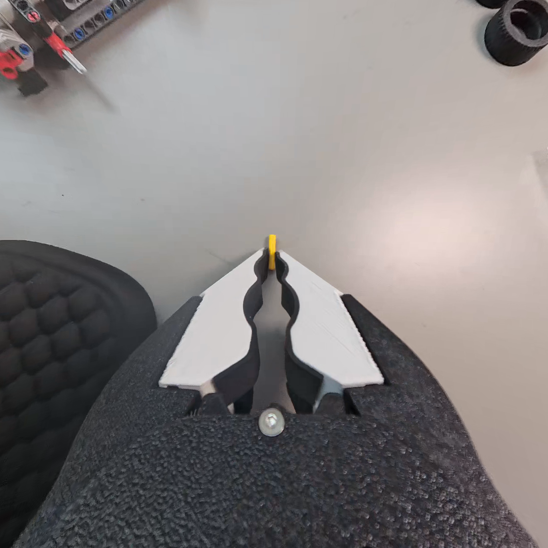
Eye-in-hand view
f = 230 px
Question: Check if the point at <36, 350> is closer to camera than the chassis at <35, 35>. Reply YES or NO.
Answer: YES.

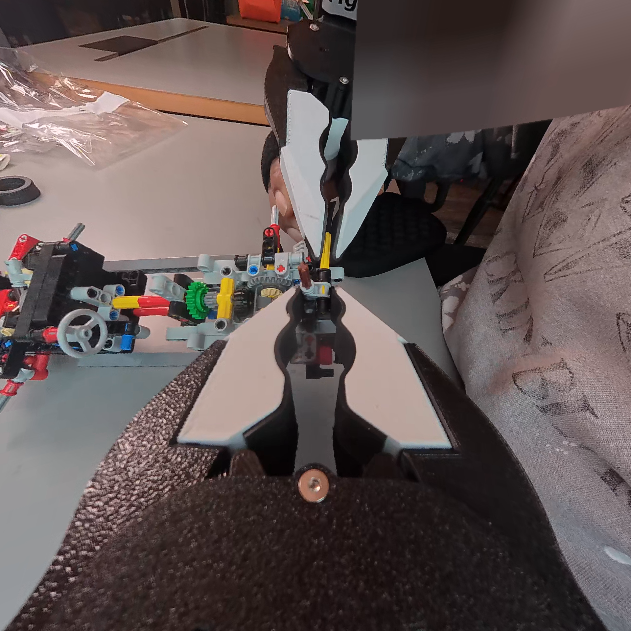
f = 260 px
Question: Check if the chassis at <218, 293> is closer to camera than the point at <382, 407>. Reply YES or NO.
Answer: NO.

